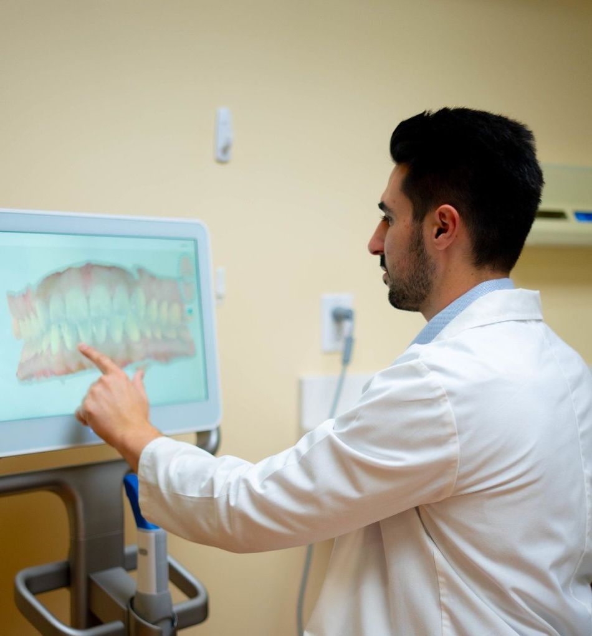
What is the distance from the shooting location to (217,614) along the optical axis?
1705mm

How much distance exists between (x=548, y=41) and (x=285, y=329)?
1092 millimetres

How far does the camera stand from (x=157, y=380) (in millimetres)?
1250

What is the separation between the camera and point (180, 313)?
1.28 meters

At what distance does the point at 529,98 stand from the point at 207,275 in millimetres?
1180

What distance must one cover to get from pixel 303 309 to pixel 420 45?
0.74 metres

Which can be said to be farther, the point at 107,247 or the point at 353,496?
the point at 107,247

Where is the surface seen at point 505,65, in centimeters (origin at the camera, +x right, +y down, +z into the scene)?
(56, -68, 197)

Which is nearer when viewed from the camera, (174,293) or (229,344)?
(174,293)

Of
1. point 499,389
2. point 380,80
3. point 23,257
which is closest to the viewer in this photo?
point 499,389

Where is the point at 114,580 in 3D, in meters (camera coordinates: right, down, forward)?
(-0.29, 0.42, 1.17)

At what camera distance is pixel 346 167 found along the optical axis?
1.80 m

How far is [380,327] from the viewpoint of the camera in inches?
73.6

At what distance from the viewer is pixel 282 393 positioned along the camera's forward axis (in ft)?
5.75

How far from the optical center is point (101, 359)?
45.8 inches

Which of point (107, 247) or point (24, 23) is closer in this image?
point (107, 247)

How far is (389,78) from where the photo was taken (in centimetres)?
183

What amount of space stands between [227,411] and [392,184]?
72 cm

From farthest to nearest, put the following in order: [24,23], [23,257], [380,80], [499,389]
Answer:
[380,80]
[24,23]
[23,257]
[499,389]

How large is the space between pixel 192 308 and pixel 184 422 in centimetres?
20

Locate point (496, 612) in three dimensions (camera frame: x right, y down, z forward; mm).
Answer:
(259, 379, 947)

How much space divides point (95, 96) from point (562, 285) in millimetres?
1352

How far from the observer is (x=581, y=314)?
6.92 feet
